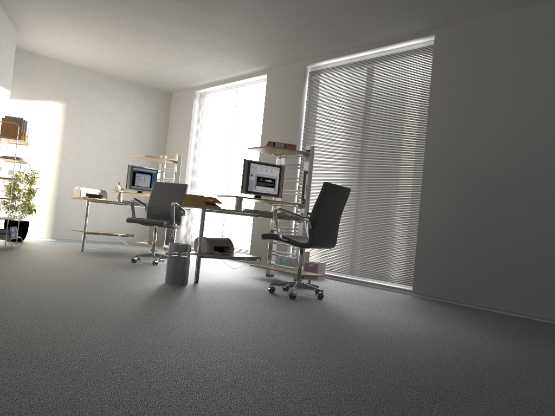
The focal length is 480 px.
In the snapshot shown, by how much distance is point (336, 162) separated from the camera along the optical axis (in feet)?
20.8

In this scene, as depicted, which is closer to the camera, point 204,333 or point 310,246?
point 204,333

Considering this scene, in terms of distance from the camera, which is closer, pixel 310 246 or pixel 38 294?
pixel 38 294

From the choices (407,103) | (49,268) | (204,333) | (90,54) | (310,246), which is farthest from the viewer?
(90,54)

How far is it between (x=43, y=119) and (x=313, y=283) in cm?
534

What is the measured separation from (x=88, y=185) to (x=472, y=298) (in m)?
6.50

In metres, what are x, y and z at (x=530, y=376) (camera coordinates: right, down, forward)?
(1.27, 0.85, 2.42)

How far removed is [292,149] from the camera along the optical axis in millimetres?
5307

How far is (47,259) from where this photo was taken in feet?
17.4

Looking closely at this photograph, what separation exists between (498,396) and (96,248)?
645 cm

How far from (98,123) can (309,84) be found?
3973mm

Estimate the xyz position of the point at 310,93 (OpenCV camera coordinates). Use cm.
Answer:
(47, -163, 682)

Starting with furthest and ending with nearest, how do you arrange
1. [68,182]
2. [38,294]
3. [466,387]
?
[68,182], [38,294], [466,387]

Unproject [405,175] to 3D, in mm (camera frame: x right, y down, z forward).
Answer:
(1488, -381, 5581)

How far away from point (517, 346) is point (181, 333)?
2141 mm

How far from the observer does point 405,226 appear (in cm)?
551

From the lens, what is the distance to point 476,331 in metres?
3.50

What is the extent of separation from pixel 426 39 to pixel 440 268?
8.66 feet

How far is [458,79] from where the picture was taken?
514 cm

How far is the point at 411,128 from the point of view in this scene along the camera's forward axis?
5.58m

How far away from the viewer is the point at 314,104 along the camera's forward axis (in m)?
6.74

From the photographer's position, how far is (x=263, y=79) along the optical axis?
25.3ft

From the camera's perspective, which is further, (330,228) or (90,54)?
(90,54)
